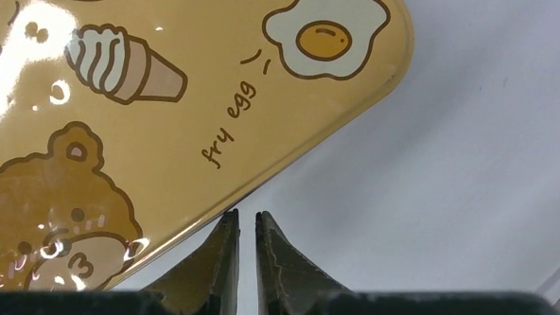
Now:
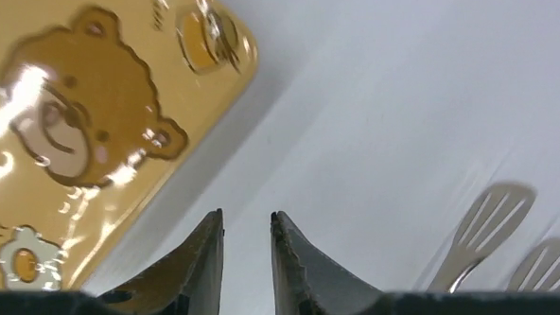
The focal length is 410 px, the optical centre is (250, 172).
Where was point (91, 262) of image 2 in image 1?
hidden
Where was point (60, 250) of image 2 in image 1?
hidden
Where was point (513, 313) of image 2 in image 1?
on the gripper
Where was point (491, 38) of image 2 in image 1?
out of view
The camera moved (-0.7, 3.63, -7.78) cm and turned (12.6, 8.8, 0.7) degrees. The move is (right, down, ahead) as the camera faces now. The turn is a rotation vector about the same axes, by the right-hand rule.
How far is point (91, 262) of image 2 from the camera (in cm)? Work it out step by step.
In image 1: hidden, so can't triangulate
Depth ≈ 19.8 cm
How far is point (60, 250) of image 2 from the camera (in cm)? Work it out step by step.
In image 1: hidden, so can't triangulate
Depth ≈ 19.6 cm
